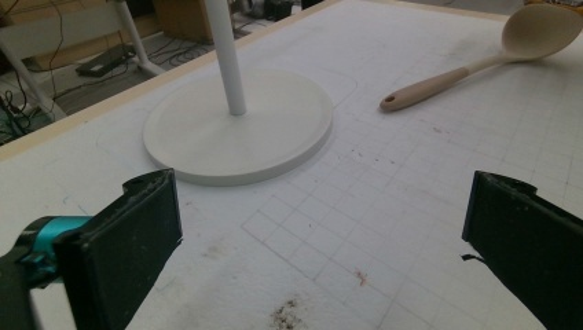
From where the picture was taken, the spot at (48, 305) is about 20 cm away.
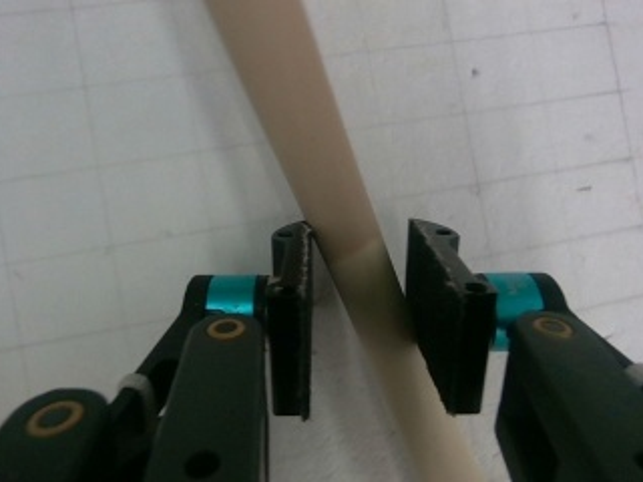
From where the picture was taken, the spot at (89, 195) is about 10 cm away.
